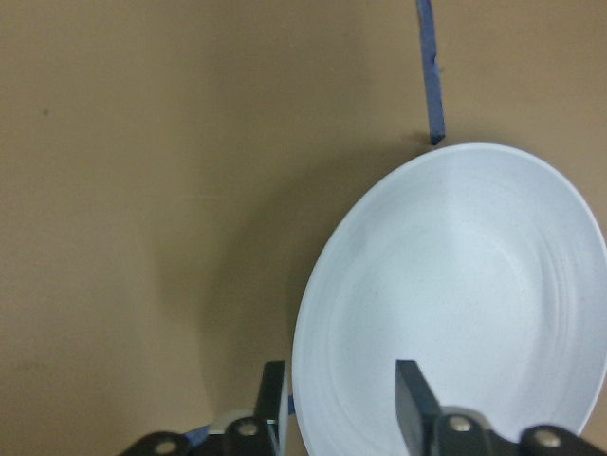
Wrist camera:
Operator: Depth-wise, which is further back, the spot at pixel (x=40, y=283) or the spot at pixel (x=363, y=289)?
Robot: Farther: the spot at pixel (x=363, y=289)
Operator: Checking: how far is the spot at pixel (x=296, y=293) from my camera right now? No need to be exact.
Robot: Estimated at 0.21 m.
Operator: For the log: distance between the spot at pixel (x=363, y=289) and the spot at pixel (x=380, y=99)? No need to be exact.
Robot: About 0.10 m.
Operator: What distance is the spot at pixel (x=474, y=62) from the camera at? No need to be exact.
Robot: I'd say 0.24 m.
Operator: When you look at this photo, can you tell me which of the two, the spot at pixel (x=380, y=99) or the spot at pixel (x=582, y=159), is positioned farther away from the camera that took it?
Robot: The more distant is the spot at pixel (x=582, y=159).
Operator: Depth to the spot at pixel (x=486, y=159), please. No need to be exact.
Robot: The depth is 0.22 m.
